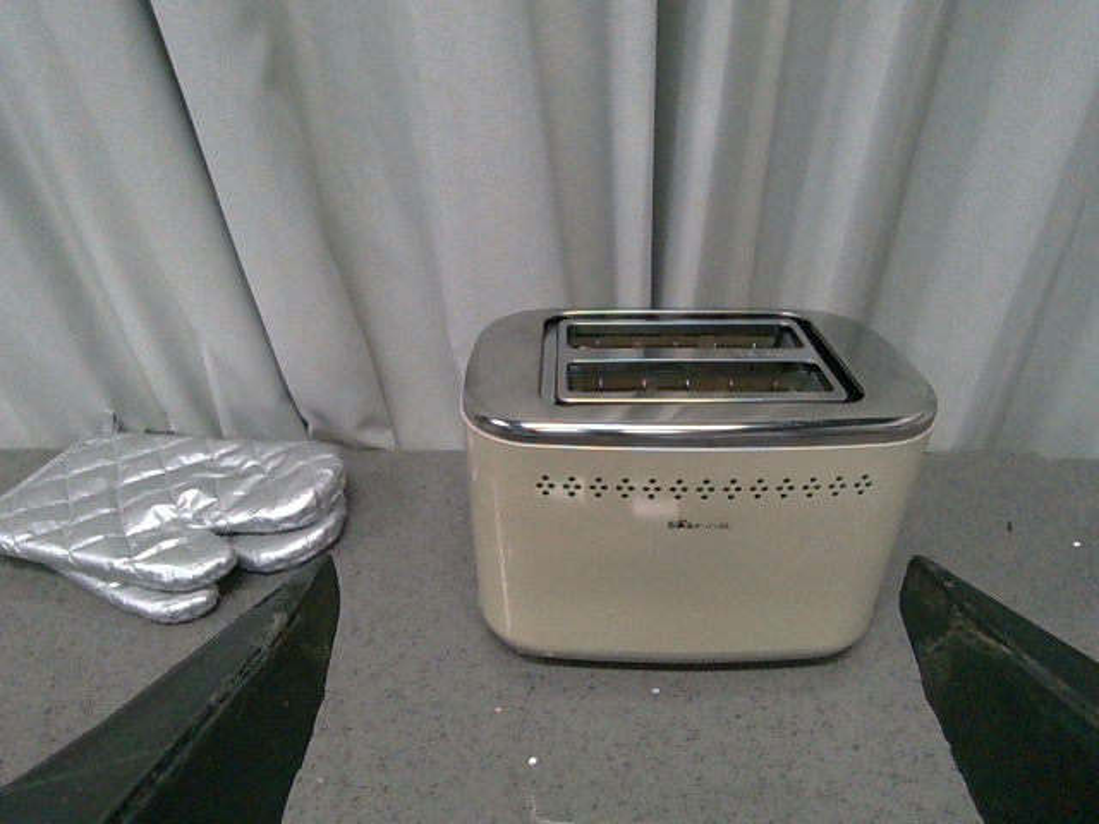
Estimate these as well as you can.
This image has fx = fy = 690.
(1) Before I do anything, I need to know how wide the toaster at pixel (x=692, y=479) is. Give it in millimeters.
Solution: Probably around 231 mm.
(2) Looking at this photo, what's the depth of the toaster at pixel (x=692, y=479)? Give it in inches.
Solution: Somewhere near 13.3 in.
